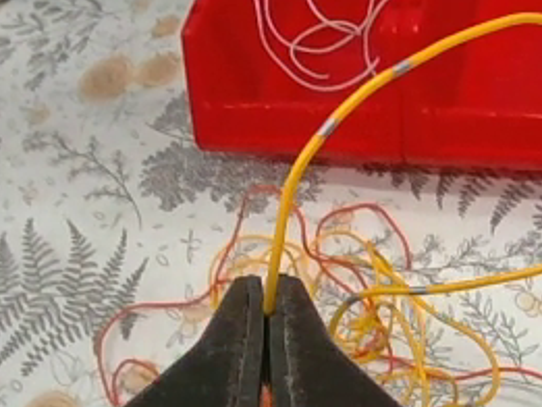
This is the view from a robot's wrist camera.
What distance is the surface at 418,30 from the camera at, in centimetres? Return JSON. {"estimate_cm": 38.0}
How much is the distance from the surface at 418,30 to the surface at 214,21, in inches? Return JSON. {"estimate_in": 4.8}
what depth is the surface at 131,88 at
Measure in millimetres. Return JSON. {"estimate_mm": 542}
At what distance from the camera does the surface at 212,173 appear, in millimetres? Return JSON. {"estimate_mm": 481}
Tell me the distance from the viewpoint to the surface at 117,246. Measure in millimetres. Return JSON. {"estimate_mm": 479}
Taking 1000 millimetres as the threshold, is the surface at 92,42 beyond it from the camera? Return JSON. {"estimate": false}
